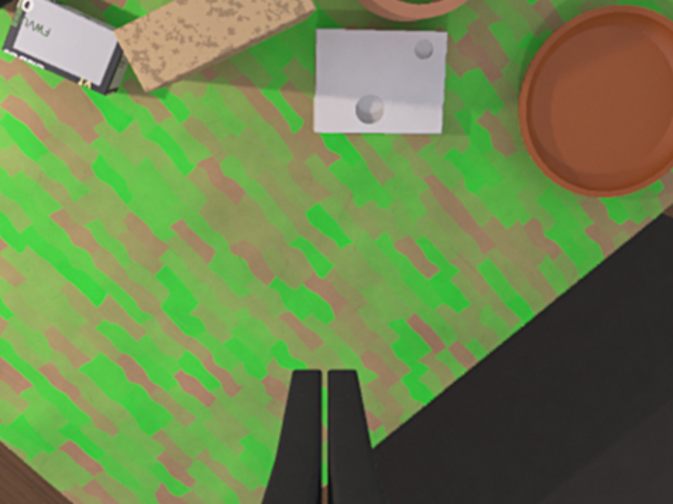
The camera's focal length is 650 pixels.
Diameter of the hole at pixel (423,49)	1.3 centimeters
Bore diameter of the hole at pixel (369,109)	2.0 centimeters
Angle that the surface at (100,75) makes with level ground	0°
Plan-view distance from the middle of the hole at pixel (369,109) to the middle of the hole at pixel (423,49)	5.4 centimeters
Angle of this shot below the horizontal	71°
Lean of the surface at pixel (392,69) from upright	90°
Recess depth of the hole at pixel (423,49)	0.4 centimeters
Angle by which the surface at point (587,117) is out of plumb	90°
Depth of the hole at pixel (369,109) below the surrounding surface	0.8 centimeters
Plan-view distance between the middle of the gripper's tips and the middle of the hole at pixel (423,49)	11.6 centimeters
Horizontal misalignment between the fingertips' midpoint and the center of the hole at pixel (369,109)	6.4 centimeters
